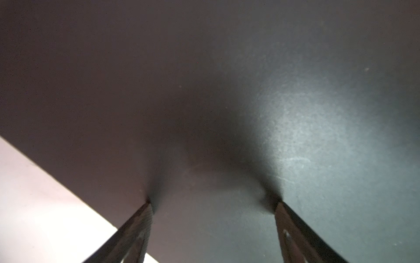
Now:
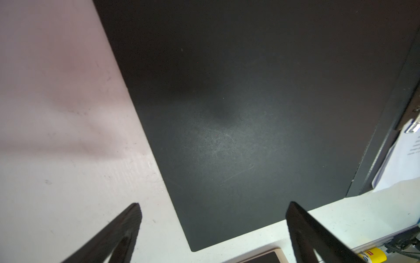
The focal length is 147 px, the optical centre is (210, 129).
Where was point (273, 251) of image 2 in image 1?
out of view
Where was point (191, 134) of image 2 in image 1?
[184, 242]
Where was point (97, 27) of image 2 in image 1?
[74, 195]
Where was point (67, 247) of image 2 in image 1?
out of view
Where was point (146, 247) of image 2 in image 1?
out of view
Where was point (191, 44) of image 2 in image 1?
[147, 182]
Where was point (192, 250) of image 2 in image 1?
out of view
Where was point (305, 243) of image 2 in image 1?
on the gripper
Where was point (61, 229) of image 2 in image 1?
out of view
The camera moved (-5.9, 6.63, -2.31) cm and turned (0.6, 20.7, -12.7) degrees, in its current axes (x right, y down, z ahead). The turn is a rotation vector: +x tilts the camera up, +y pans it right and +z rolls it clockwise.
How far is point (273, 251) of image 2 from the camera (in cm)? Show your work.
Match in image 1: out of view, so can't triangulate
Estimated depth ≈ 23.8 cm
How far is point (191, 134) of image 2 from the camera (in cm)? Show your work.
Match in image 1: (184, 242)
Lens distortion: small, but non-square pixels can throw off triangulation
Estimated depth ≈ 11.6 cm
